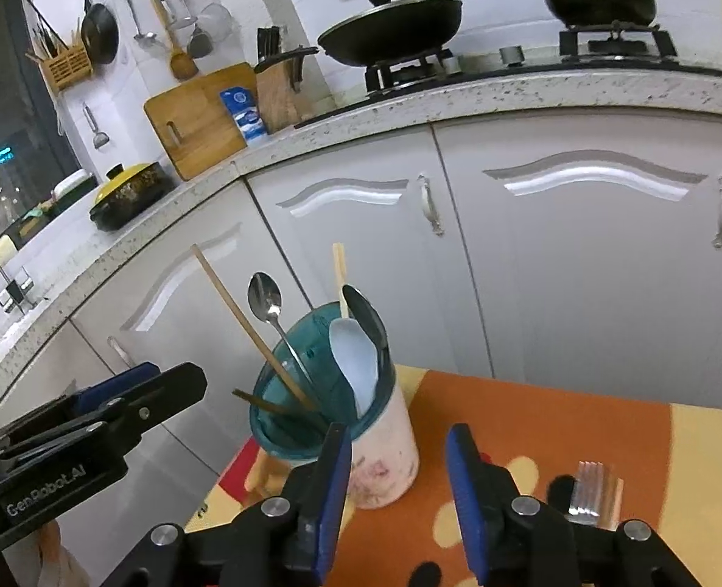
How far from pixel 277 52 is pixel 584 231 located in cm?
96.2

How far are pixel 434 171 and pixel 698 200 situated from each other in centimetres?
39.3

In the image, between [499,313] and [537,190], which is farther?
[499,313]

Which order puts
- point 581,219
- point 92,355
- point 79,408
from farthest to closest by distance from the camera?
point 92,355 > point 581,219 > point 79,408

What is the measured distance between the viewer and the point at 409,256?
69.0 centimetres

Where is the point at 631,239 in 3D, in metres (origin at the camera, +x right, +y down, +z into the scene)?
(0.377, -0.090, 0.427)

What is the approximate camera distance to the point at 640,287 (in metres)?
0.458

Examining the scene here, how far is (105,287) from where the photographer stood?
0.553m

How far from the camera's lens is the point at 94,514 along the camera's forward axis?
491 mm

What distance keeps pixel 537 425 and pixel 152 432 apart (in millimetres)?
677

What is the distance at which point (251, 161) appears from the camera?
709mm

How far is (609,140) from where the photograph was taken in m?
0.371

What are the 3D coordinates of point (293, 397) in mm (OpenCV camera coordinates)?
(-58, 88, 307)

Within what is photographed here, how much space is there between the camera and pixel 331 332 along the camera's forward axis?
0.292 meters

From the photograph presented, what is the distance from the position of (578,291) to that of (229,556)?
1.990ft

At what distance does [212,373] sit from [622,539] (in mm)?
793

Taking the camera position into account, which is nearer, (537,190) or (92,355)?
(537,190)

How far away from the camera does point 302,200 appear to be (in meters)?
0.740

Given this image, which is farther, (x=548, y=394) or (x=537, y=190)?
(x=537, y=190)

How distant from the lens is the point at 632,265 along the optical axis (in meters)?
0.446

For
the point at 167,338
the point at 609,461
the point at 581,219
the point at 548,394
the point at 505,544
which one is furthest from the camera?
the point at 167,338

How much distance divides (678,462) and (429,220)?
48.9cm

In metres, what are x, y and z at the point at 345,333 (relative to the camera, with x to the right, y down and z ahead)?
(-0.012, 0.030, 0.281)
